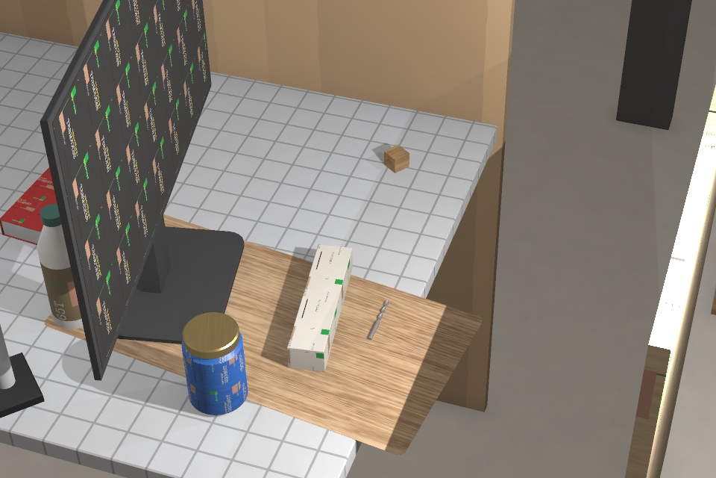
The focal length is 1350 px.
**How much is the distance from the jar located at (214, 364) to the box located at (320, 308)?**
I'd say 0.7 feet.

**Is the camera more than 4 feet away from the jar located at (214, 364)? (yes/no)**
yes

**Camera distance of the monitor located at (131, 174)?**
That's 5.2 feet.

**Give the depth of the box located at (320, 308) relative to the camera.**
Estimated at 5.7 feet.

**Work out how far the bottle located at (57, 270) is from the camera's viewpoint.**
The depth is 5.6 feet.

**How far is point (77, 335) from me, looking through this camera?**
Roughly 5.8 feet from the viewpoint.

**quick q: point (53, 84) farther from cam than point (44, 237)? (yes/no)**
yes

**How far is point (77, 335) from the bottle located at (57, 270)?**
They're about 0.3 feet apart.

